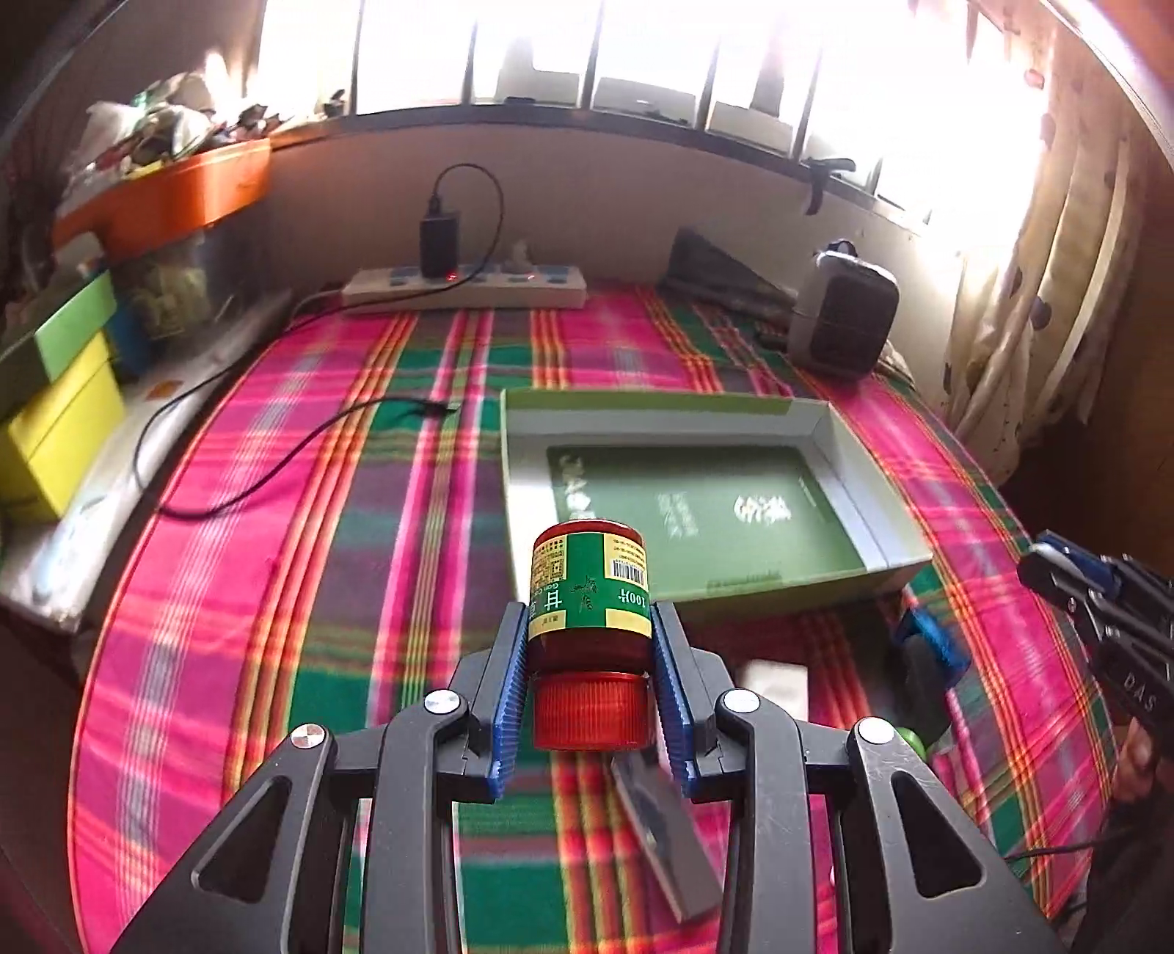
Prompt: Would the plaid cloth at <336, 597> sit on the left once the photo is rotated through 180 degrees?
Response: no

Prompt: Does the green box at <813, 525> come after or before the image centre in a right-to-left scan?
Response: before

